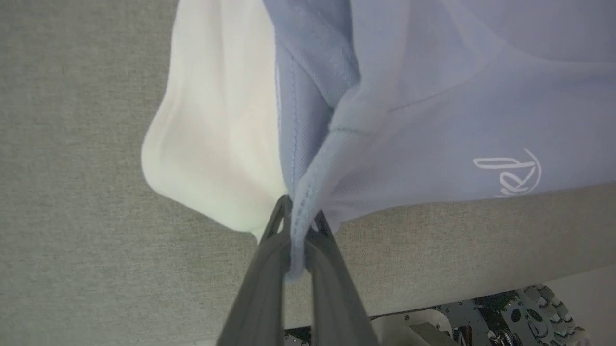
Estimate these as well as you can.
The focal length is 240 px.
Does pixel x=96, y=131 fall at a range of less than 0.24 m from the camera? Write 1 for yes and 0 for no.
1
More than 0.1 m between the camera and pixel x=511, y=27? Write 1 for yes and 0 for no.
1
If I'm looking through this camera, how far away is pixel x=430, y=126, in m? Number only.
0.151
What's the camera's distance to pixel x=152, y=226, in m? Number only.
0.131
